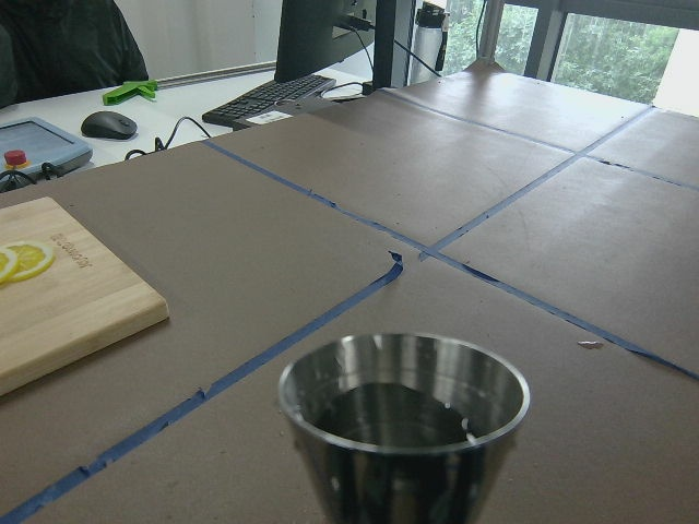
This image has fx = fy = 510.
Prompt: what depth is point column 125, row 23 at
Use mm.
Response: 1405 mm.

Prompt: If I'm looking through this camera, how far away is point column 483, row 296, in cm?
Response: 45.2 cm.

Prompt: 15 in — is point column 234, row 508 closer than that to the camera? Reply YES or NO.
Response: YES.

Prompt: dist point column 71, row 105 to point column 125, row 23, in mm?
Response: 416 mm.

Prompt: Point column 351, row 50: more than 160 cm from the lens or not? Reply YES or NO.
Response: NO.

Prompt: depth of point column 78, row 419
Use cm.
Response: 31.8 cm.

